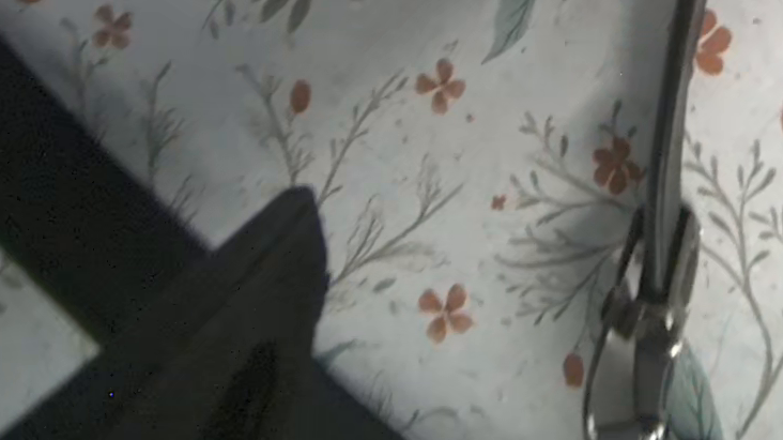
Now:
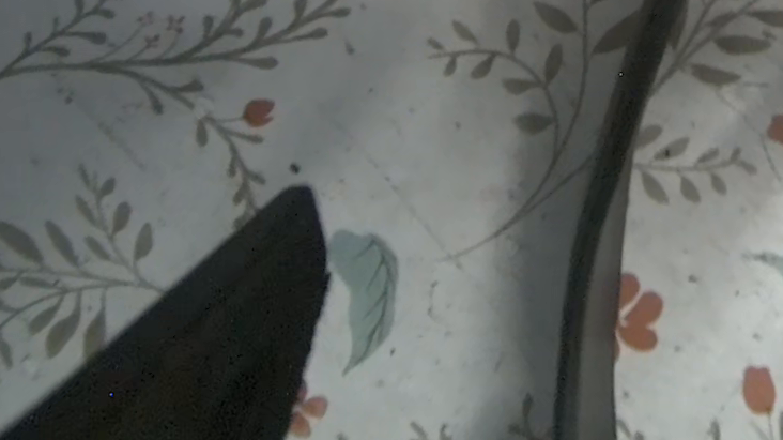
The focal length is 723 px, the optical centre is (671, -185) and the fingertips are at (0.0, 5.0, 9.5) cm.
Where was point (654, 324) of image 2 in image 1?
[722, 54]
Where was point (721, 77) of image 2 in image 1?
out of view
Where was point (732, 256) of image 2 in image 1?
out of view
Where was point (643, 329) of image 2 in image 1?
[714, 56]
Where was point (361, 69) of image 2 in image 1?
out of view
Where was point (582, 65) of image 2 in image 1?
out of view
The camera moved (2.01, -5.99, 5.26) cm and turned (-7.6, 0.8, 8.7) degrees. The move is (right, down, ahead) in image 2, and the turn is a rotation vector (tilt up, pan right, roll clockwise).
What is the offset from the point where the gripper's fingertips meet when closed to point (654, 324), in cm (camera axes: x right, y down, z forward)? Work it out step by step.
Same point in image 1: (722, 54)
Lens distortion: small
With the camera's turn undone = (722, 54) rotated by (7.6, -0.8, -8.7) degrees = (738, -58)
Disparity in y = -58 − 324 = -382 px
Pixels from centre = -58 − (-185) = 127 px
Depth = (focal length × move down − pixels from centre × move ahead) ÷ disparity = (723 × (-5.99) − 127 × 5.26) ÷ (-382) = (-4330.77 − 668.02) ÷ (-382) = -4998.79 ÷ (-382) = 13.1 cm
Right of the camera ≈ -0.3 cm
Down from the camera ≈ 8.7 cm
Offset = (right, down, depth) − fingertips = (-0.3, 8.7, 13.1) − (0.0, 5.0, 9.5) = (-0.3, 3.7, 3.6) cm
Between the fingers? no
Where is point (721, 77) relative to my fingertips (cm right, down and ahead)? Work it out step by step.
Same point in image 1: out of view, so can't triangulate
Depth by eye ≈ 12.9 cm
Right of the camera ≈ 0.9 cm
Down from the camera ≈ 4.4 cm
Offset = (right, down, depth) − fingertips = (0.9, 4.4, 12.9) − (0.0, 5.0, 9.5) = (0.9, -0.6, 3.4) cm
Between the fingers? no
